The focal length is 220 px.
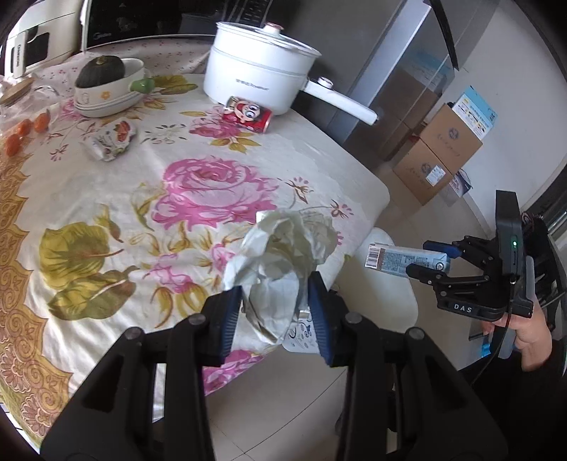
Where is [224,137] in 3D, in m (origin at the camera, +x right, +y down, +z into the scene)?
(-0.085, -0.147, 0.346)

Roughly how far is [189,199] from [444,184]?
1389mm

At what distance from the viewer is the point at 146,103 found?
33.4 cm

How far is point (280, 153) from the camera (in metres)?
0.371

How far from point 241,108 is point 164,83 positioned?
0.814ft

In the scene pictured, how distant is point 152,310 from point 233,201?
0.163m

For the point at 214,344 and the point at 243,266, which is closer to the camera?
the point at 214,344

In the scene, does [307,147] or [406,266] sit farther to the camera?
[307,147]

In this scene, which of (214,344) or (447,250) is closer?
(214,344)

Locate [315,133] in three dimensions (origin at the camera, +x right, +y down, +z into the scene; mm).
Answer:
(97, -209, 473)

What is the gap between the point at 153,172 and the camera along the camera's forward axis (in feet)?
0.847

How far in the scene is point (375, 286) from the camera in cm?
45.1

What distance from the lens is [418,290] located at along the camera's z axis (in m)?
0.746

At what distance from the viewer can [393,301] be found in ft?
1.313

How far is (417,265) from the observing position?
0.702 feet

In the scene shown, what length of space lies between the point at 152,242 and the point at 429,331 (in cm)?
98.1

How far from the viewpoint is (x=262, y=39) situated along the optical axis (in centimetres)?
27.0
